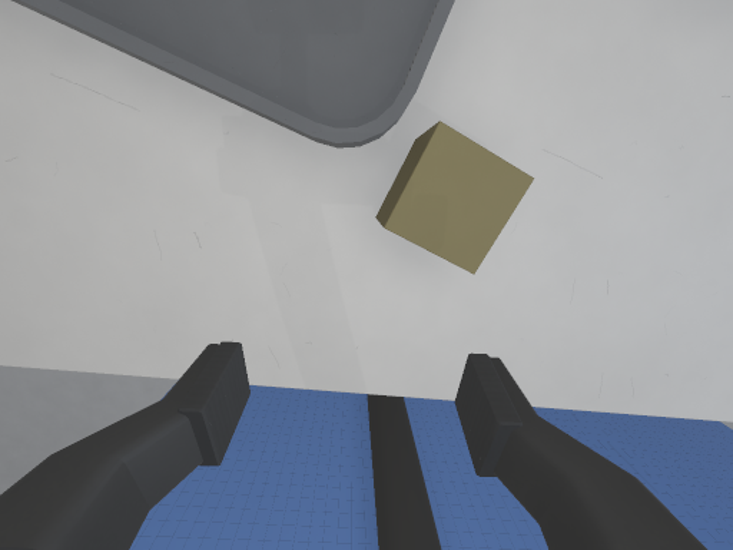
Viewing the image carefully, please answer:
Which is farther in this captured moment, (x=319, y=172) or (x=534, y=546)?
(x=534, y=546)

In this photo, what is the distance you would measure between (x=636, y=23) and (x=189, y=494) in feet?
2.470

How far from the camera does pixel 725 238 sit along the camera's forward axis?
233 millimetres

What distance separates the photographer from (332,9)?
0.177m

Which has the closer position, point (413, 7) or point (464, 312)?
point (413, 7)

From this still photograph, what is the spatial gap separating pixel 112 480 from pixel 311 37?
22.1 centimetres

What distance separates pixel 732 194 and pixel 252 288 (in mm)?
367

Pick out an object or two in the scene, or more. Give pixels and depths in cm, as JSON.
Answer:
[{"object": "block", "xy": [453, 196], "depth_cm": 15.6}]

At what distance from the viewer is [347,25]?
0.588 ft

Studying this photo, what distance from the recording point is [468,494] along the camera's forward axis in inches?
21.57

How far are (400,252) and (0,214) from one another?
0.276 meters

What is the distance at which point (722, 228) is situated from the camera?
230mm

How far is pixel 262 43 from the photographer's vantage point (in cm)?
18.0

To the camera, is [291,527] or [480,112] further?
[291,527]

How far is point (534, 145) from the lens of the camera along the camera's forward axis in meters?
0.207

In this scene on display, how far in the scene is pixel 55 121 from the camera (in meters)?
0.189

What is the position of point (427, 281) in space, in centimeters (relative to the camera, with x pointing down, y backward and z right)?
(0.5, -23.1, 4.7)

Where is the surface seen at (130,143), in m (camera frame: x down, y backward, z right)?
(-0.085, -0.194, -0.154)
